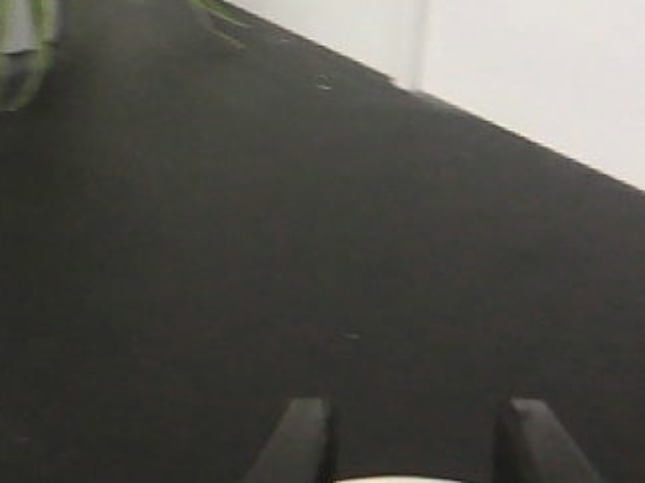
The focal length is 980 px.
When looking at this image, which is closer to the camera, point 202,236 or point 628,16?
point 202,236

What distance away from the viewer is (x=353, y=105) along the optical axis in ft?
3.299

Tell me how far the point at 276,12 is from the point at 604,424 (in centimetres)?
80.5

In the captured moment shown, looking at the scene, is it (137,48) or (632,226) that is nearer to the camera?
(632,226)

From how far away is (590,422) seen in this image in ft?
1.847

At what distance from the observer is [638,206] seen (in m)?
0.826

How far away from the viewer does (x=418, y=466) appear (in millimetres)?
525

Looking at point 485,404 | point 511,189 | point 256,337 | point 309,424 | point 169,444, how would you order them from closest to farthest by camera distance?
point 309,424 → point 169,444 → point 485,404 → point 256,337 → point 511,189

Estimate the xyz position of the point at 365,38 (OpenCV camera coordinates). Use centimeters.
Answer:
(4.8, -22.7, 109.2)

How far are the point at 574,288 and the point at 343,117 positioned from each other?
35.4cm

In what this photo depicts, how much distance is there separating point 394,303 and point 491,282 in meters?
0.081

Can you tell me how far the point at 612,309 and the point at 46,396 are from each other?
376 mm

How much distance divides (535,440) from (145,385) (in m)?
0.493

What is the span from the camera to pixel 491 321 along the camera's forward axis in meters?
0.657

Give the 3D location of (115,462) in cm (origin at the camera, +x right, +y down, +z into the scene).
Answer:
(-10.6, 11.4, 52.0)

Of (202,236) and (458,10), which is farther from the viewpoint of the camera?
(458,10)

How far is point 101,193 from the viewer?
0.796 m

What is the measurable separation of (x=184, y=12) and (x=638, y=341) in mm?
801

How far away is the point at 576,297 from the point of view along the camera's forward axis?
2.262ft

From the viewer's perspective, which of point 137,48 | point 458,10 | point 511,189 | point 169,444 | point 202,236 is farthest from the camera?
point 137,48

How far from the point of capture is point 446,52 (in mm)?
982

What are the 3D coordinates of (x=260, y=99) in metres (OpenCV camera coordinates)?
(-0.062, -0.142, 0.991)

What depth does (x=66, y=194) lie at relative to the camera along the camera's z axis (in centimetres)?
78.9
